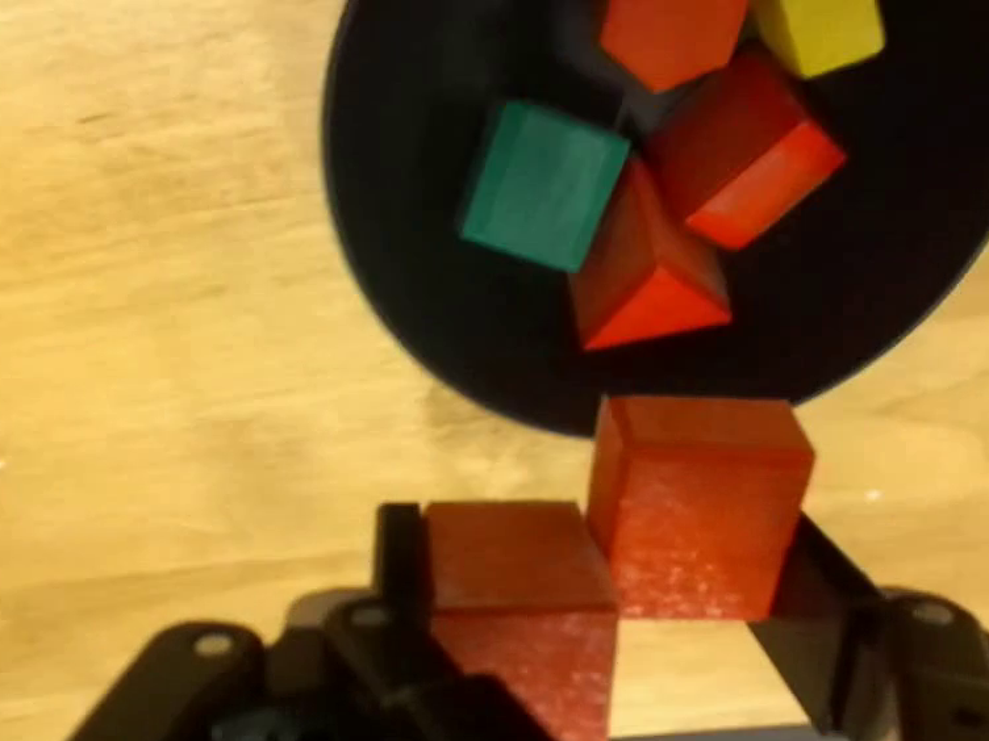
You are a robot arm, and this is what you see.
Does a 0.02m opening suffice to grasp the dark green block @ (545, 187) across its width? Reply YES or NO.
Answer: NO
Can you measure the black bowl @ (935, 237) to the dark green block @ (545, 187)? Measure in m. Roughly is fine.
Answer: 0.11
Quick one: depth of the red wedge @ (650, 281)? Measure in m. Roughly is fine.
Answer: 0.27
